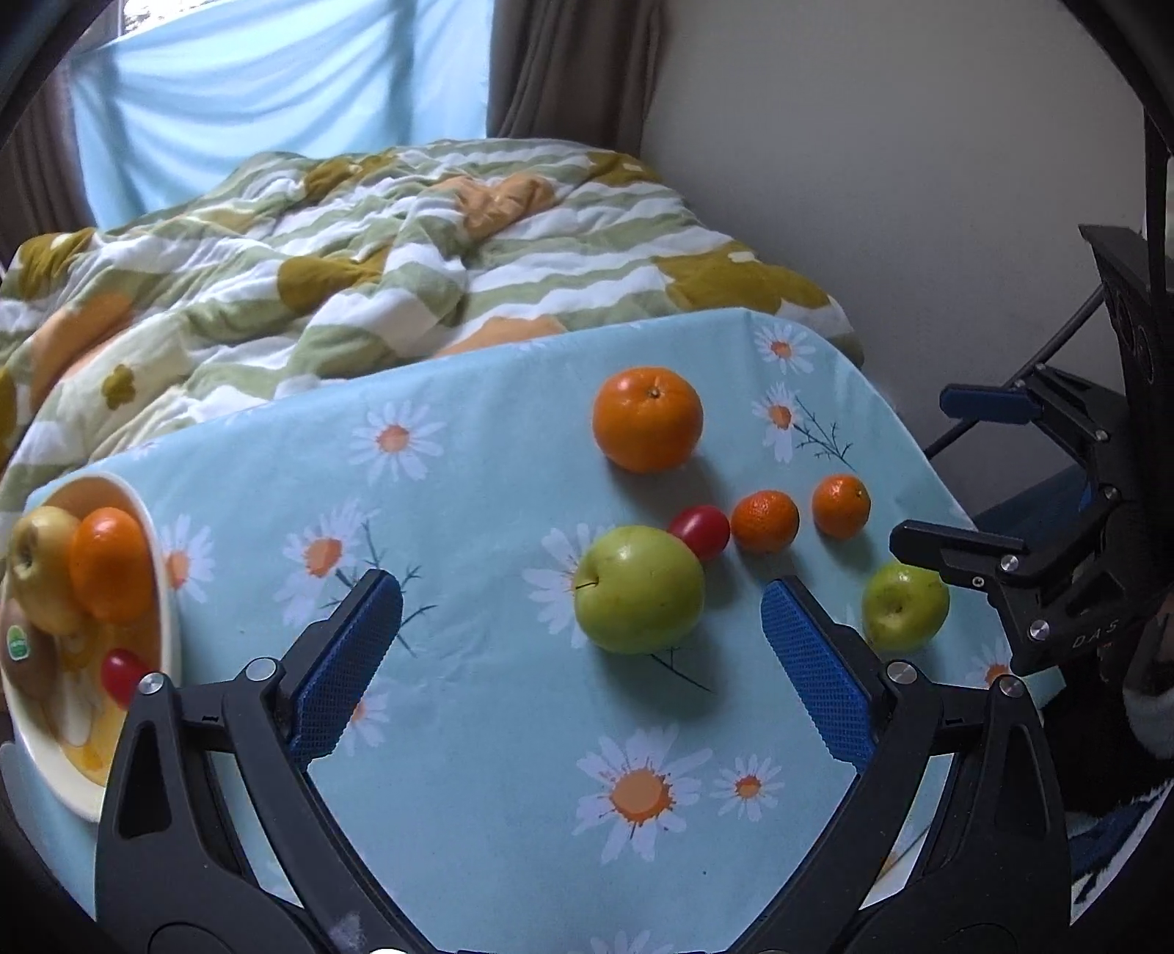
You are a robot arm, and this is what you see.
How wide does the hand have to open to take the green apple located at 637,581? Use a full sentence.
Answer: The real-world width of the green apple located at 637,581 is close to 0.051 meters.
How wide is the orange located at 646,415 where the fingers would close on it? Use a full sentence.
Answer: A gripper closing on the orange located at 646,415 needs an opening of about 0.056 meters.
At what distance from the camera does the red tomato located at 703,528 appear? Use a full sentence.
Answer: The distance from the camera to the red tomato located at 703,528 is 0.203 meters.
